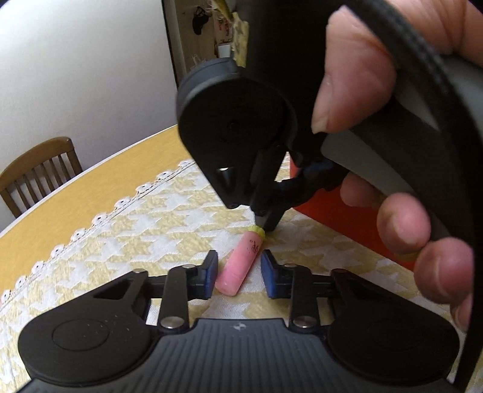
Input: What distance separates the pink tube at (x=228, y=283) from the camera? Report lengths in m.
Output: 0.145 m.
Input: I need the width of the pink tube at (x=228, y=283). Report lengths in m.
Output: 0.016 m.
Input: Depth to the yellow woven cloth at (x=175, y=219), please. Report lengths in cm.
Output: 22.2 cm.
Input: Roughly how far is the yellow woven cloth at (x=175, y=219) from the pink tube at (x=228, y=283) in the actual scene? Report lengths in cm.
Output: 10.3 cm.
